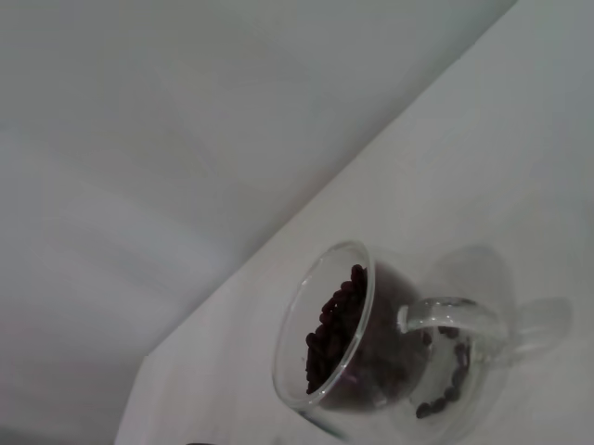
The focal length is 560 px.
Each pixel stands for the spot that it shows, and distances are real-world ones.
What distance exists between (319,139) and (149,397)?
503 mm

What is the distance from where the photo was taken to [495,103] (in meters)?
0.373

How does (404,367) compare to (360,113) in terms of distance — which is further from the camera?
(360,113)

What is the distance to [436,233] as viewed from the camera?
0.367 metres

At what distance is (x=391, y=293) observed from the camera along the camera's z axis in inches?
10.27

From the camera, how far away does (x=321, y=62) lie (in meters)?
0.479

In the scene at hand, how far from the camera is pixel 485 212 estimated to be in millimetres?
333

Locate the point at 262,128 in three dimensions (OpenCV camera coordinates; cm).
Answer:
(-3.9, -9.2, 53.9)

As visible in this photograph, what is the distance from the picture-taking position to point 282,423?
1.452 feet

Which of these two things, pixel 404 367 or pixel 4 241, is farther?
pixel 4 241

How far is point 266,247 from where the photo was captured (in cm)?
65.3

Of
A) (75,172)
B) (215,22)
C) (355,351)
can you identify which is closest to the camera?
(355,351)

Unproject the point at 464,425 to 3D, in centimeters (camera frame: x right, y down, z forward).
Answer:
(7.9, 9.9, 27.7)

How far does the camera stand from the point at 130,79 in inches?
20.15

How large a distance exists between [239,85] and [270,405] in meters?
0.280

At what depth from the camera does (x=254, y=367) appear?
536 mm

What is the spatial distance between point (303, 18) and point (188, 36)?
9.8 centimetres

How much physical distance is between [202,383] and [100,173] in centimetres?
26.2

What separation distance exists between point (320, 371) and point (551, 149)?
172 millimetres

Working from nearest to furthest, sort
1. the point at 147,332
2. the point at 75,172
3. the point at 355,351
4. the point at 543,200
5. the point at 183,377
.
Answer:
the point at 355,351 < the point at 543,200 < the point at 75,172 < the point at 183,377 < the point at 147,332

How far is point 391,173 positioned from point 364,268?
18.2 cm

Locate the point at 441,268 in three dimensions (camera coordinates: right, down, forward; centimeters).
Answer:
(8.5, 2.7, 34.7)
